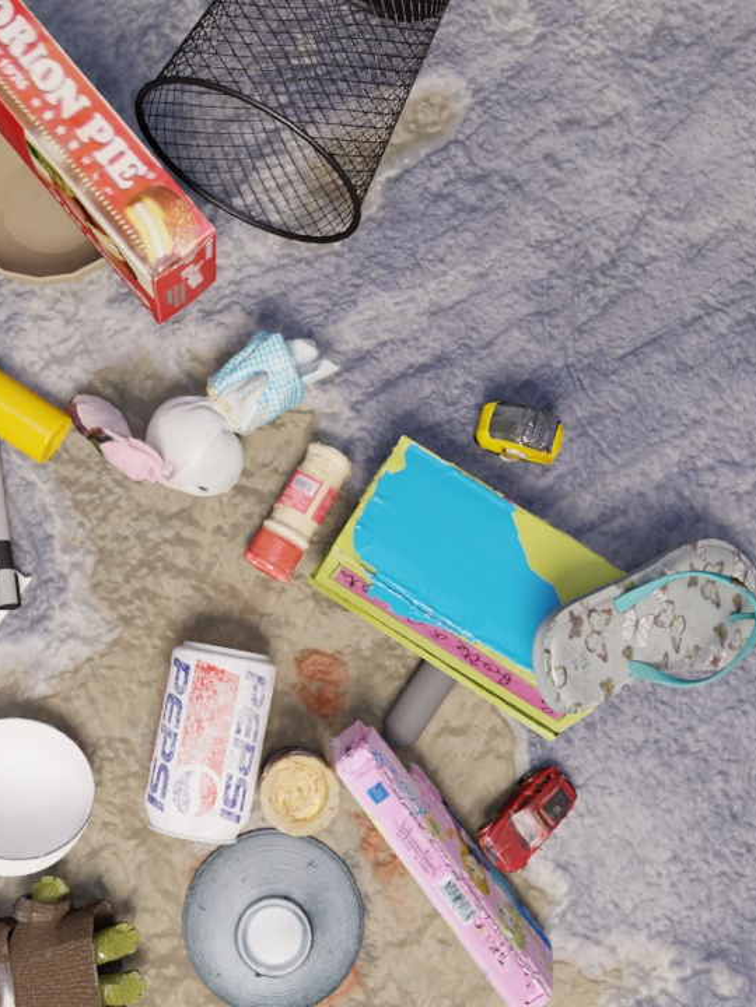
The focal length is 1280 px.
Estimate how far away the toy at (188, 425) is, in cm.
97.6
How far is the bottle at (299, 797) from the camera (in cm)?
92.5
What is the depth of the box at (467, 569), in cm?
94.8
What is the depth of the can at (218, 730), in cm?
94.0
